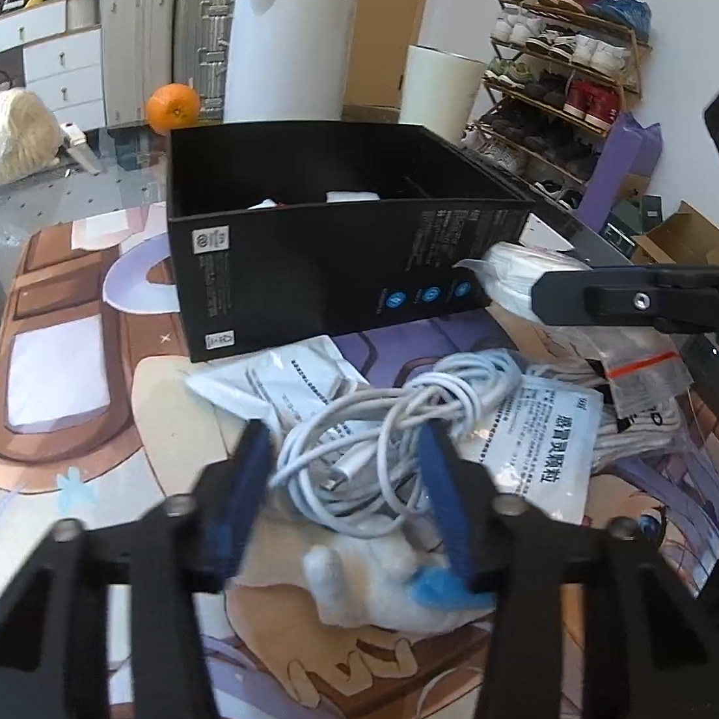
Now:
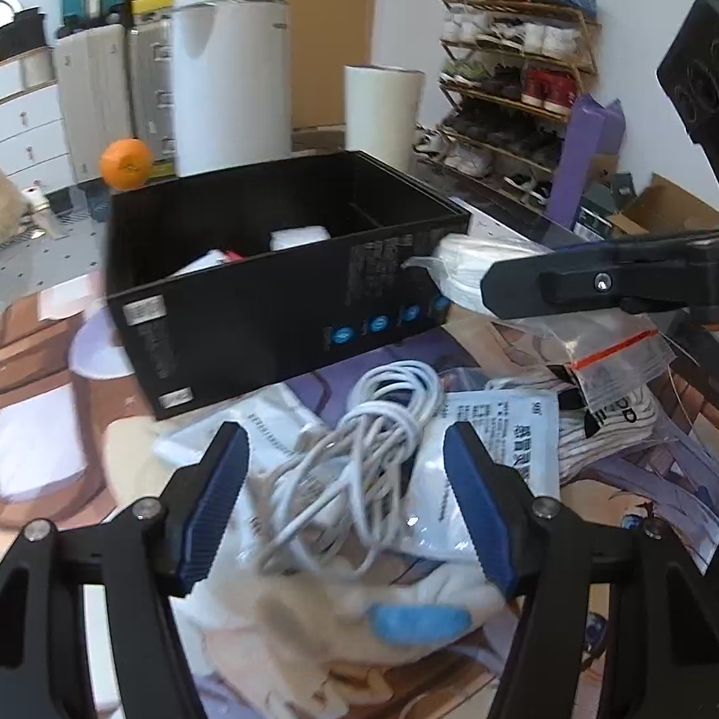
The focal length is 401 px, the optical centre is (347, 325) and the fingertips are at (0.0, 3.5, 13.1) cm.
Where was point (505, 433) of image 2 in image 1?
[547, 419]
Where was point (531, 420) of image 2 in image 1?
[574, 413]
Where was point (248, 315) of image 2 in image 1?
[311, 262]
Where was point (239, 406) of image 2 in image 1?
[282, 351]
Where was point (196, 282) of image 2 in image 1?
[264, 219]
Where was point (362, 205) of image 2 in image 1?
[417, 180]
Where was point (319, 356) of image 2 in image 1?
[369, 318]
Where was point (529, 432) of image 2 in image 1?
[570, 424]
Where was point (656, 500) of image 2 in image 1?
[669, 506]
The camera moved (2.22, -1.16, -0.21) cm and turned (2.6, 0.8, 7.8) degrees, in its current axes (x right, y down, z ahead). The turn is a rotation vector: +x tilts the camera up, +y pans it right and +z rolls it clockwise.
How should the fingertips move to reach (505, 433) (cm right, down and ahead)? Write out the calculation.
Match in image 1: (547, 419)
Lens distortion: too large to triangulate
Depth by eye ≈ 15.9 cm
Right of the camera ≈ 6.8 cm
Down from the camera ≈ 4.7 cm
Offset = (right, down, depth) − fingertips = (6.8, 4.7, 15.9) − (0.0, 3.5, 13.1) = (6.8, 1.2, 2.8) cm
Between the fingers? no
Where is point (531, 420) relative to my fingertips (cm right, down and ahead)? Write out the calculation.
Match in image 1: (574, 413)
Lens distortion: too large to triangulate
Depth by eye ≈ 16.0 cm
Right of the camera ≈ 8.1 cm
Down from the camera ≈ 4.2 cm
Offset = (right, down, depth) − fingertips = (8.1, 4.2, 16.0) − (0.0, 3.5, 13.1) = (8.1, 0.7, 2.9) cm
Between the fingers? no
